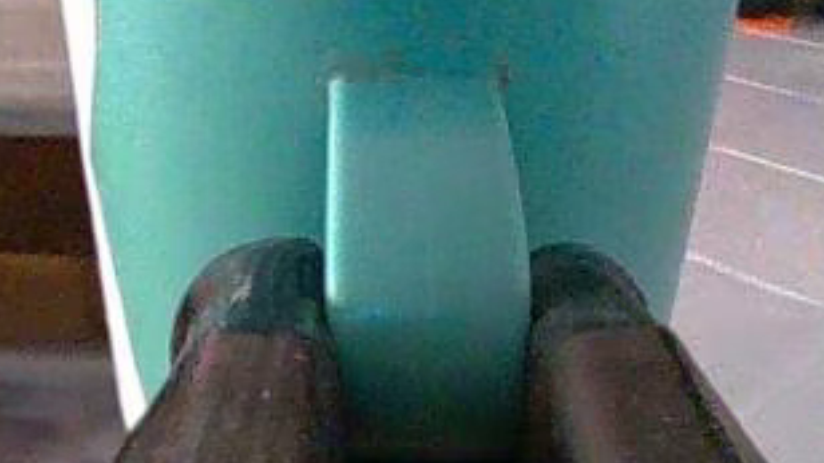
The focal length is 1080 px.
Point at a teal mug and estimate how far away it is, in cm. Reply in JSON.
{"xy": [418, 46], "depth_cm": 9.5}
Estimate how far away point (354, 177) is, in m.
0.085
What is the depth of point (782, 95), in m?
0.549
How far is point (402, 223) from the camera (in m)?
0.082
